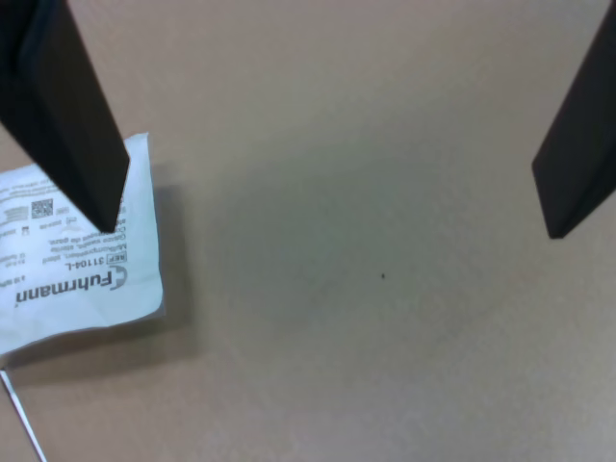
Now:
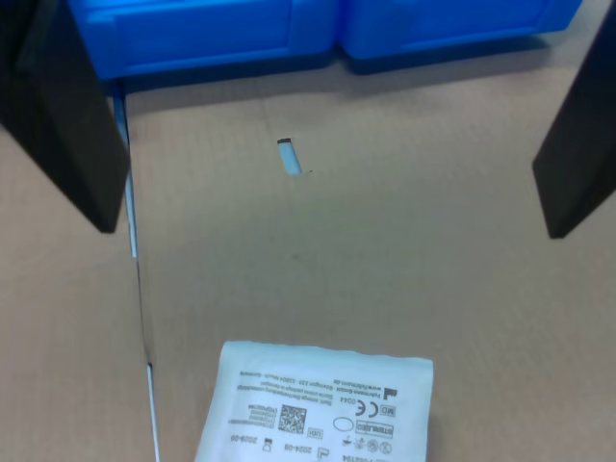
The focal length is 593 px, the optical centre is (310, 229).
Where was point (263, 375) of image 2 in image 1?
[10, 188]
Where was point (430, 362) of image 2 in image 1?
[146, 133]
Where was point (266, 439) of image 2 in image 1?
[23, 227]
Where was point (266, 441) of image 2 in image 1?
[23, 229]
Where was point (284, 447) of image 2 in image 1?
[39, 227]
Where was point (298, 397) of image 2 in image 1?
[44, 193]
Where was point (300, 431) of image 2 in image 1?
[50, 213]
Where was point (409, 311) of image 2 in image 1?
[149, 120]
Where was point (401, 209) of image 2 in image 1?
[129, 47]
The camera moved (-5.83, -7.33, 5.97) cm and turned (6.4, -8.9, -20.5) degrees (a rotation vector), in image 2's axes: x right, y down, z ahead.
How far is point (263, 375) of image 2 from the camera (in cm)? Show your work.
In image 1: (10, 188)
Lens distortion: small
Without the rotation = (10, 188) rotated by (-6.4, 8.9, 20.5) degrees = (138, 174)
Parallax in y = 174 - 375 = -201 px
Pixels from centre = 174 - 229 = -55 px
Depth = (focal length · move down - pixels from centre · move ahead) / parallax = (593 · (-7.33) - (-55) · 5.97) / (-201) = (-4346.69 - (-328.35)) / (-201) = -4018.34 / (-201) = 20.0 cm
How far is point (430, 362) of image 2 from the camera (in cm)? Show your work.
In image 1: (146, 133)
Lens distortion: small
Without the rotation = (146, 133) rotated by (-6.4, 8.9, 20.5) degrees = (272, 167)
Parallax in y = 167 - 362 = -195 px
Pixels from centre = 167 - 229 = -62 px
Depth = (focal length · move down - pixels from centre · move ahead) / parallax = (593 · (-7.33) - (-62) · 5.97) / (-195) = (-4346.69 - (-370.14)) / (-195) = -3976.55 / (-195) = 20.4 cm
